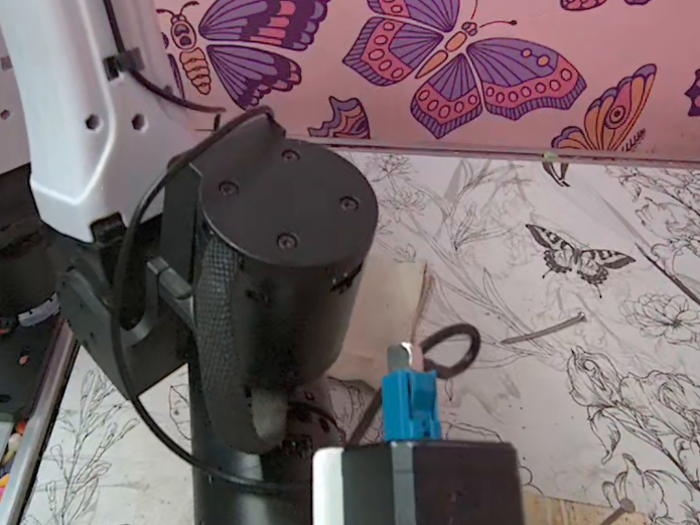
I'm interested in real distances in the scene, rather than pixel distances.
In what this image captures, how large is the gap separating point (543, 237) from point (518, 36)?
22.6cm

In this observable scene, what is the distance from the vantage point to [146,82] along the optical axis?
0.25m

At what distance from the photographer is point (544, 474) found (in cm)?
45.5

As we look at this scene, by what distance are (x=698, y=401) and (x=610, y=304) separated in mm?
93

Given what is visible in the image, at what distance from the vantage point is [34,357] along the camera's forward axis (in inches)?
17.91

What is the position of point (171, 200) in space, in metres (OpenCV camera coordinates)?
(-0.065, -0.021, 0.238)

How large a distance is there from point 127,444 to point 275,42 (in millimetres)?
442

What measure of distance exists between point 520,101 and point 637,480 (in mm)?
435

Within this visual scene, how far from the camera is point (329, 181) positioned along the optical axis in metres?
0.22

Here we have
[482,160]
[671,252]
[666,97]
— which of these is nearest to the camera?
[671,252]

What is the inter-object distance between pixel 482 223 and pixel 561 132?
23.8cm

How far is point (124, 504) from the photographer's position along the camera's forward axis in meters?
0.40

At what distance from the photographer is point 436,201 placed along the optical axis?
65.3cm

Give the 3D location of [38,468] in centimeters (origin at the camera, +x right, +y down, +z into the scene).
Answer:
(-20.0, 12.2, 41.9)

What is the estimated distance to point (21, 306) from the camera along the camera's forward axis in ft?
1.52

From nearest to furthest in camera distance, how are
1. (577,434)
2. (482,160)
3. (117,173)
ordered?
(117,173) → (577,434) → (482,160)

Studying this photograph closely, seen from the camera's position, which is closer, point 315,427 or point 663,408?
point 315,427

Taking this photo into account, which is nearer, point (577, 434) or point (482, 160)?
point (577, 434)

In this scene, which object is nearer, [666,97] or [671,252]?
[671,252]

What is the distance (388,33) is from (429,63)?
2.24 inches

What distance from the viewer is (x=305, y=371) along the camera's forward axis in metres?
0.24

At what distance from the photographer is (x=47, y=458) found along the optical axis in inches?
16.30

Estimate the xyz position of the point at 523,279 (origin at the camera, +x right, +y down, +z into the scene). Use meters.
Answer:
(0.140, 0.012, 0.585)
